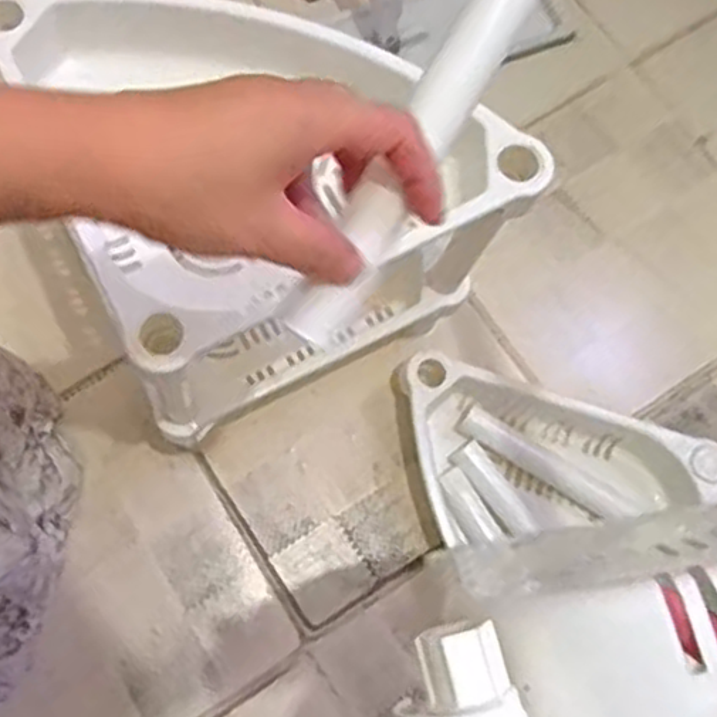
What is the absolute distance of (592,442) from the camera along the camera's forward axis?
2.865 feet

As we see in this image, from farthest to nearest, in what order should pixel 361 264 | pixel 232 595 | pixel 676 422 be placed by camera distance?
pixel 676 422, pixel 232 595, pixel 361 264

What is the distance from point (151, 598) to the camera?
78.9 cm

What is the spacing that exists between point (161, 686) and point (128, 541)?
12.3cm

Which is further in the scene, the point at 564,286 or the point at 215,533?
the point at 564,286

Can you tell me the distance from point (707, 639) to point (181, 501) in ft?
1.929

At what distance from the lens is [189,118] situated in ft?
0.997

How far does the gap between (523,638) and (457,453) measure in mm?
548

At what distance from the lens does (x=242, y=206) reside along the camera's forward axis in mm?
317

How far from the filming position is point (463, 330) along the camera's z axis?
0.884 metres

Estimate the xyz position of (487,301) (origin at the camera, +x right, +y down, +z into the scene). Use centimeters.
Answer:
(12.8, -5.9, 94.6)

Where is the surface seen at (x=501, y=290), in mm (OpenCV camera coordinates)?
(143, -71, 949)

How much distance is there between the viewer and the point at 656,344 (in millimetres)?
922

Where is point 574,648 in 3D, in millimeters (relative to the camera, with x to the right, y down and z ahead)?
(65, 88, 298)

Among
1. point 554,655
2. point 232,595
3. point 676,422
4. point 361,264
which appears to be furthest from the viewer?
point 676,422

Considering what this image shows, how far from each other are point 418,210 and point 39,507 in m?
0.513

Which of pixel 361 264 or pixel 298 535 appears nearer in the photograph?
pixel 361 264

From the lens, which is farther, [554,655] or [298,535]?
[298,535]

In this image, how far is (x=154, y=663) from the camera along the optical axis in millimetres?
779

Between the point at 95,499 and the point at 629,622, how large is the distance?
23.99 inches

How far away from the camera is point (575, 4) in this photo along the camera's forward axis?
1.004 metres

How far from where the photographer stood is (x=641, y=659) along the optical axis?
0.290 meters

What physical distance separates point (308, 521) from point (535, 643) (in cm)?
53.5
